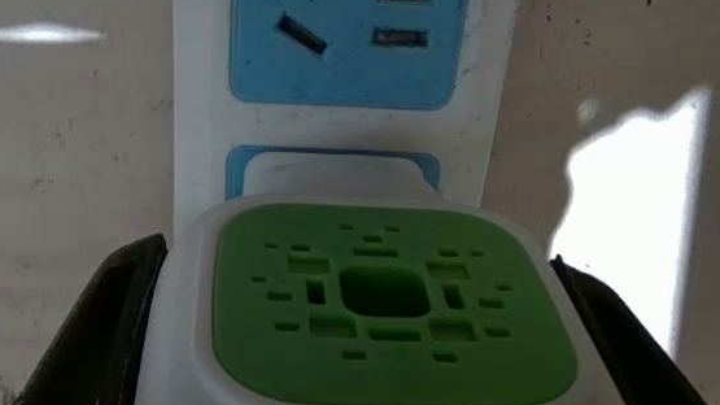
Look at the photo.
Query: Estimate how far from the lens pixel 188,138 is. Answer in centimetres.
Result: ~16.0 centimeters
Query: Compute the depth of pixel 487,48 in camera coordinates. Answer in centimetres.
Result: ~16.1 centimeters
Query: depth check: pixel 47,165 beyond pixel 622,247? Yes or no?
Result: No
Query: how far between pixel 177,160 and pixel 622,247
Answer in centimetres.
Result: ~10.1 centimeters
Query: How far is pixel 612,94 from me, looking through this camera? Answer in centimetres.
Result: ~17.8 centimeters
